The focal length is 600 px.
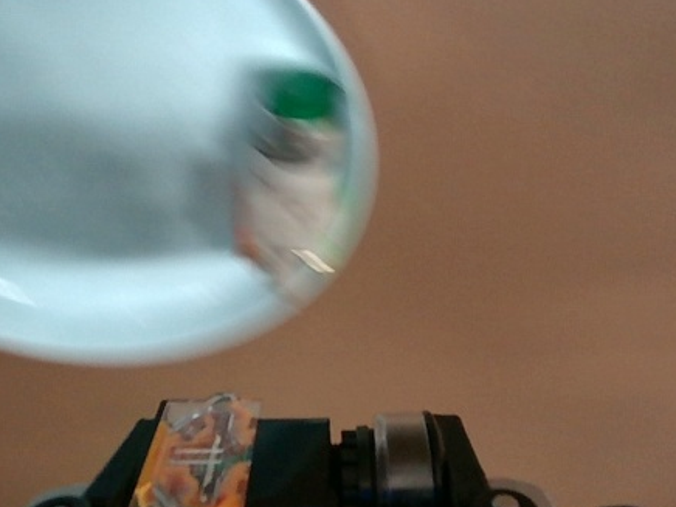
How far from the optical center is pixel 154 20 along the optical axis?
0.591ft

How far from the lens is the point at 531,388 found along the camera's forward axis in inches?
14.49

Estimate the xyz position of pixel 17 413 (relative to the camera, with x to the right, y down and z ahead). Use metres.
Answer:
(-0.163, 0.081, 0.310)

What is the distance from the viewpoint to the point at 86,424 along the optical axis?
325 millimetres

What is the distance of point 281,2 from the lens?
0.178 meters

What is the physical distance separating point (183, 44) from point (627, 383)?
336 mm

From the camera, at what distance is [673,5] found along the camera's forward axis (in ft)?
0.675

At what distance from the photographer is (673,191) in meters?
0.270

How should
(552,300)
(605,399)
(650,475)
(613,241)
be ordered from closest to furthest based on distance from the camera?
1. (613,241)
2. (552,300)
3. (605,399)
4. (650,475)

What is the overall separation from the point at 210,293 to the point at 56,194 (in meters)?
0.075

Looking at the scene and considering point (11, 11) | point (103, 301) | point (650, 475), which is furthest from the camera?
point (650, 475)

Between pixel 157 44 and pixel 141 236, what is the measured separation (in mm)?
82

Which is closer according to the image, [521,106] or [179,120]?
[179,120]

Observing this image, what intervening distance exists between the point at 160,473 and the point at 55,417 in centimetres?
22.0

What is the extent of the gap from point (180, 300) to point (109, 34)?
11.9cm

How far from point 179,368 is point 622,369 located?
26.1 cm

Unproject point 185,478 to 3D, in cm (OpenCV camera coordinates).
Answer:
(-3.2, 4.7, 12.8)

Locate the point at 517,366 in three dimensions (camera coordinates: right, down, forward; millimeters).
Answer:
(102, 64, 348)

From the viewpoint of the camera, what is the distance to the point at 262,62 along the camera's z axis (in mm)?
194

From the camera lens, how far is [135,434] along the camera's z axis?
14.7 centimetres

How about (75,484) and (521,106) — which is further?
(75,484)

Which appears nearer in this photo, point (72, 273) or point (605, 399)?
point (72, 273)

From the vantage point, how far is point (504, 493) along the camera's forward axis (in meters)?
0.116
